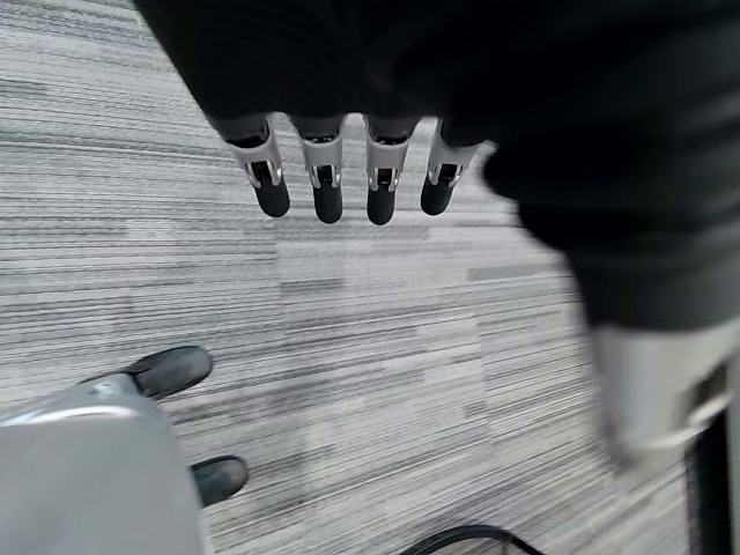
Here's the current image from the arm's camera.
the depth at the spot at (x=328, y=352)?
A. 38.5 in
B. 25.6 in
B

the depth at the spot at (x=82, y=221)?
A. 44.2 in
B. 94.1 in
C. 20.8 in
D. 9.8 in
C

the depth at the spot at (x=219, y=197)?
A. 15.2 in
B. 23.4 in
B

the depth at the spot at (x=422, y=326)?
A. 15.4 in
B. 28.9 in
B

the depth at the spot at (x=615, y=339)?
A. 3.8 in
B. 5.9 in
A

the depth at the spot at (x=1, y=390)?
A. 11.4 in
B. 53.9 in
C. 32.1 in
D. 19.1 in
D

